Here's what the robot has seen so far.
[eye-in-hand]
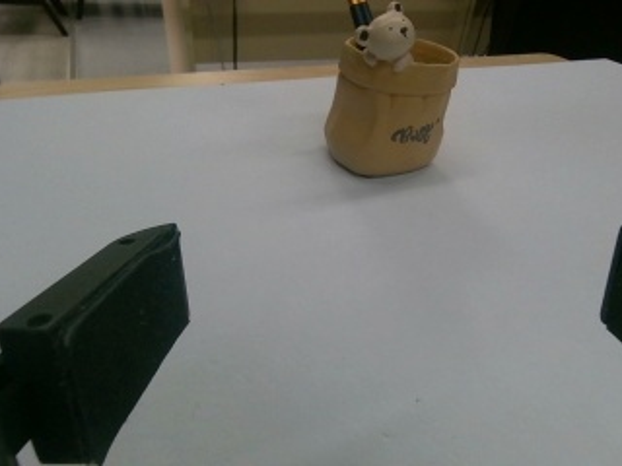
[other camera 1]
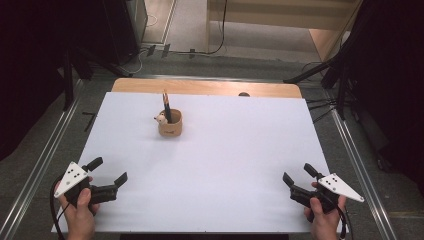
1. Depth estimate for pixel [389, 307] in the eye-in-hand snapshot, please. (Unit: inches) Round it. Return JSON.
{"answer_in": 8}
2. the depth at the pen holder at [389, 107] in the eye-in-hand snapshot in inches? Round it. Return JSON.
{"answer_in": 10}
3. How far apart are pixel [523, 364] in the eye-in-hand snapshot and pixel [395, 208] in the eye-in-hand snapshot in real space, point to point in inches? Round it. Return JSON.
{"answer_in": 5}
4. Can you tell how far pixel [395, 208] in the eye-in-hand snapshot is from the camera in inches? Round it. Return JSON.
{"answer_in": 10}
